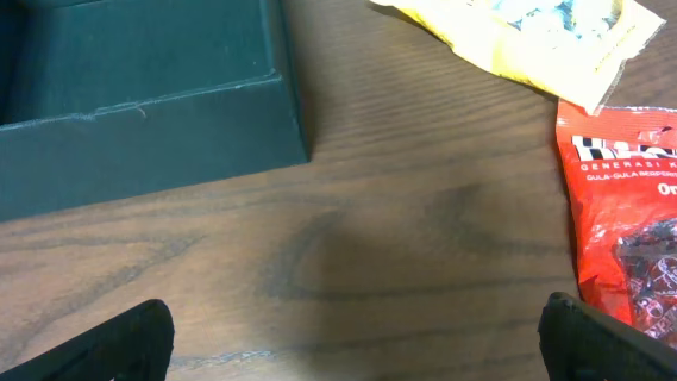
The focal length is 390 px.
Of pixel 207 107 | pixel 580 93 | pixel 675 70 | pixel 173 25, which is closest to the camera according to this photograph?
pixel 207 107

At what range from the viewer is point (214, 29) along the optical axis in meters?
0.281

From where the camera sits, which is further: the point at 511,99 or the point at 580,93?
the point at 511,99

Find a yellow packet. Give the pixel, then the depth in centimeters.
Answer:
(521, 18), 23.3 centimeters

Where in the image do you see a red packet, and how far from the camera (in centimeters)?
(657,244), 17.0 centimeters

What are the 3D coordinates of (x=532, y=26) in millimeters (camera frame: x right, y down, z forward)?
(119, -100, 229)

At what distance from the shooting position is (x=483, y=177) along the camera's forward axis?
0.219 metres

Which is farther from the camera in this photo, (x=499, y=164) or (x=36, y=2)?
(x=36, y=2)

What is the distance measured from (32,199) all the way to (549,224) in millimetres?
278

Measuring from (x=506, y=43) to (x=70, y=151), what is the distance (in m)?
0.242

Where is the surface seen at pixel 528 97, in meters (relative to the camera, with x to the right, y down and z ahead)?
(0.121, -0.059, 0.240)

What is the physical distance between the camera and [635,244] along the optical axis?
0.174m

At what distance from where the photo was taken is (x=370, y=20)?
276 mm

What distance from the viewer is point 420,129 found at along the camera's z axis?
0.235m

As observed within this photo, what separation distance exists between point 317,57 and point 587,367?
9.37 inches

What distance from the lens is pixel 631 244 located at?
0.574 ft

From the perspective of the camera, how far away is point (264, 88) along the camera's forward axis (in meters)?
0.162

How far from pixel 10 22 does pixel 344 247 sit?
0.947ft

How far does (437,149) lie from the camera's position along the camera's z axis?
0.752ft
